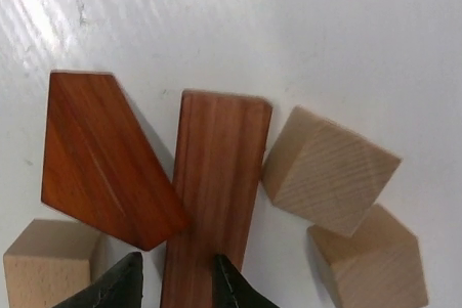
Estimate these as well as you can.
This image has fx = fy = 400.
reddish-brown bar position in the image = <213, 205>
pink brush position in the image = not in view
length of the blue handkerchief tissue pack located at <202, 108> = not in the image
